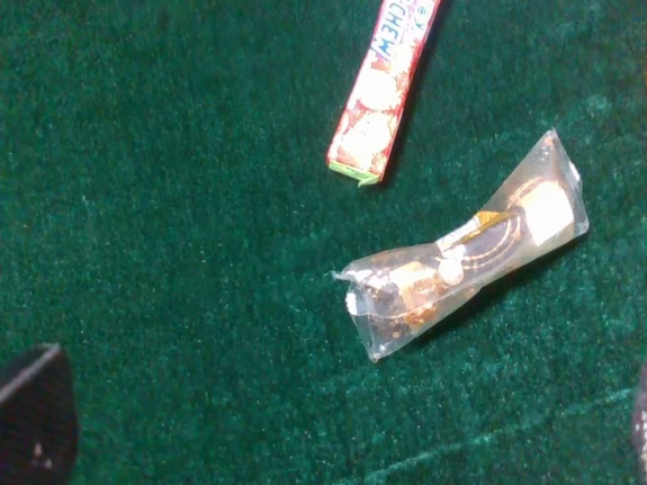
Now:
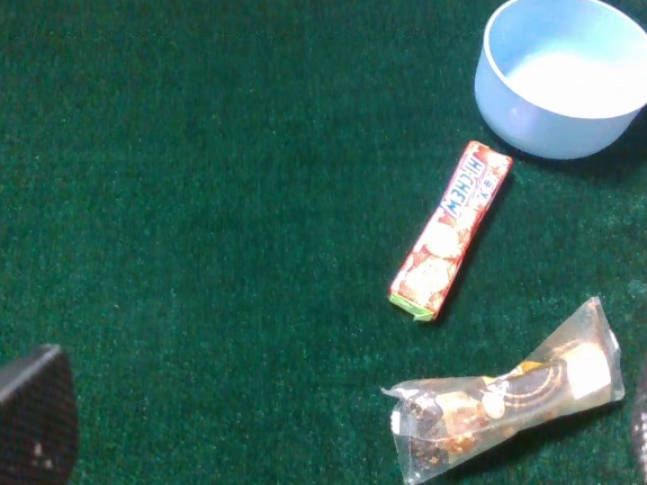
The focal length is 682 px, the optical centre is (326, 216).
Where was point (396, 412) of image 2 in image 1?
[351, 294]
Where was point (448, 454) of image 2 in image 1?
[410, 326]
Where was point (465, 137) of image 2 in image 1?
out of view
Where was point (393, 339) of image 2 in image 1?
[339, 209]
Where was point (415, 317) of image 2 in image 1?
[360, 182]
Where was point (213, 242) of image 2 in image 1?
[119, 133]
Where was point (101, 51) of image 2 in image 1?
out of view
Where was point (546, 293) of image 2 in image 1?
[498, 127]
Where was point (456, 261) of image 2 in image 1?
[396, 112]
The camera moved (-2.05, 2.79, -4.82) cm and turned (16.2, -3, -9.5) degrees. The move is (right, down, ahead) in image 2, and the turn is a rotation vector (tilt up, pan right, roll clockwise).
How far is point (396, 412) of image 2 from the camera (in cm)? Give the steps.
Same point in image 1: (351, 294)
Lens distortion: small
Without the rotation = (351, 294) rotated by (-16.2, 3, 9.5) degrees = (359, 508)
Shift in y = 508 - 412 = 96 px
Pixels from centre = 508 - 216 = 292 px
Depth = (focal length * move down - pixels from centre * move ahead) / shift = (682 * 2.79 - 292 * (-4.82)) / 96 = (1902.78 - (-1407.44)) / 96 = 3310.22 / 96 = 34.5 cm
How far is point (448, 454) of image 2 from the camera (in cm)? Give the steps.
Same point in image 1: (410, 326)
Lens distortion: small
Without the rotation = (410, 326) rotated by (-16.2, 3, 9.5) degrees = (418, 558)
Shift in y = 558 - 454 = 104 px
Pixels from centre = 558 - 216 = 342 px
Depth = (focal length * move down - pixels from centre * move ahead) / shift = (682 * 2.79 - 342 * (-4.82)) / 104 = (1902.78 - (-1648.44)) / 104 = 3551.22 / 104 = 34.1 cm
